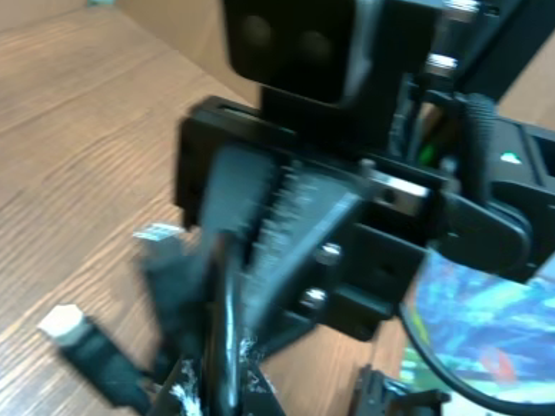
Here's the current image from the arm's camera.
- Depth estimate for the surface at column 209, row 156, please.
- 17 cm
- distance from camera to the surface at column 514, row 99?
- 79 cm
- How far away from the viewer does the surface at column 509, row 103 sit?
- 79 cm
